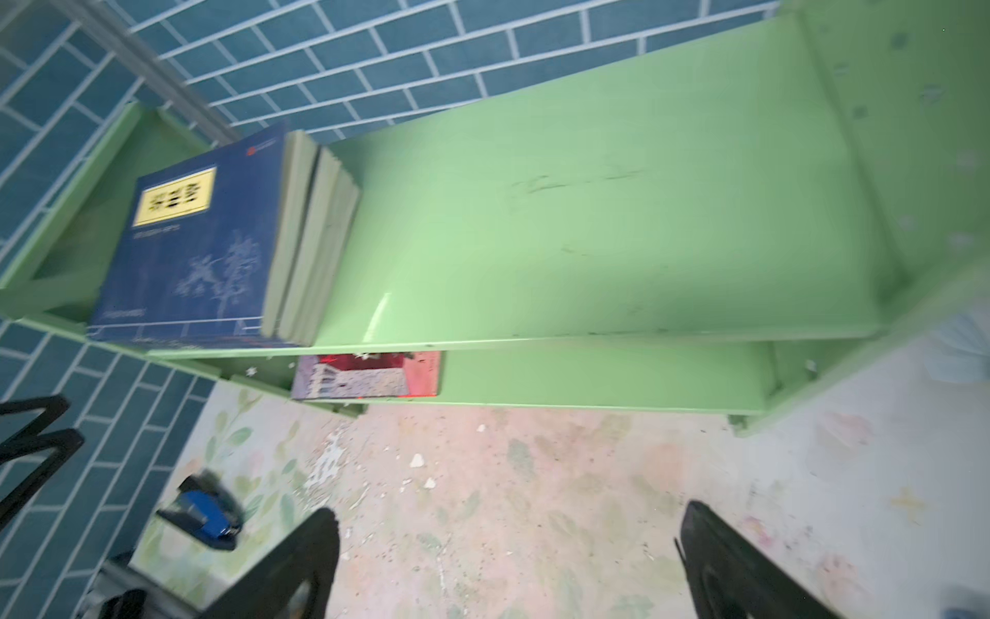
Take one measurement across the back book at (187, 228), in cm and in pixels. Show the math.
Physical size ~ 13.6 cm
Edges: (187, 159), (187, 345)
Apparent size = 345 - 159 = 186 px
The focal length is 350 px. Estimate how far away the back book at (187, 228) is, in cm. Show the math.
Depth = focal length * physical size / apparent size = 350 * 13.6 / 186 = 25.6 cm
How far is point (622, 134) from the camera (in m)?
0.220
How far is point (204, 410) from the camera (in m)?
0.657
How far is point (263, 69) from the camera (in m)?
0.567
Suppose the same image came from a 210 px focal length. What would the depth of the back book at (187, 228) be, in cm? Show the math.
Depth = focal length * physical size / apparent size = 210 * 13.6 / 186 = 15.4 cm
